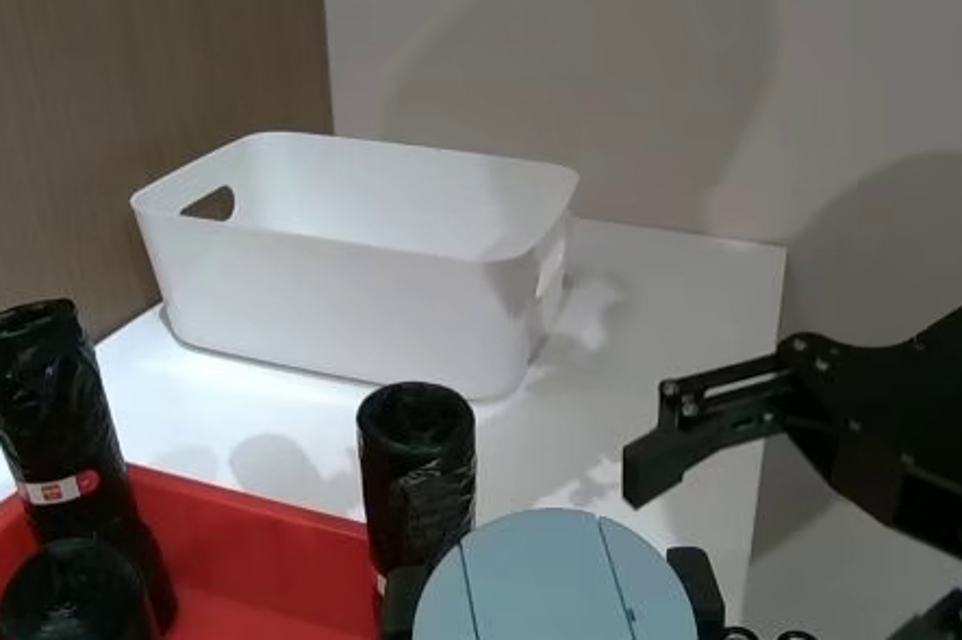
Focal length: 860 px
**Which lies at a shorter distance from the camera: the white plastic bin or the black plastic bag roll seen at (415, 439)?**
That's the black plastic bag roll.

